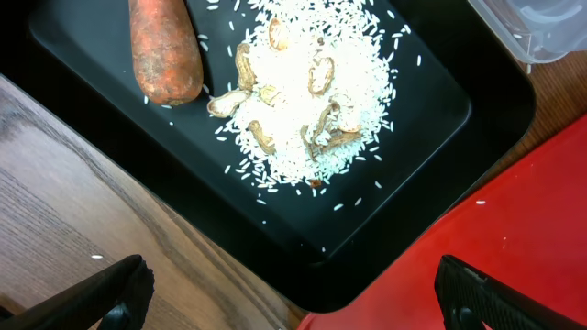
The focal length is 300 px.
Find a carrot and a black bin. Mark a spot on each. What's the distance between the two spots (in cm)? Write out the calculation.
Carrot: at (166, 49), depth ≈ 14.9 cm
Black bin: at (431, 120), depth ≈ 20.2 cm
Gap across the image ≈ 16.0 cm
Depth gap = 20.2 - 14.9 = 5.3 cm
Straight-line distance = √(gap across the image² + depth gap²) = √(16.0² + 5.3²) = 16.9 cm
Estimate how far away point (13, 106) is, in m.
0.183
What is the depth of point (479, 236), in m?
0.223
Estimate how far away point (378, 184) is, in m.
0.209
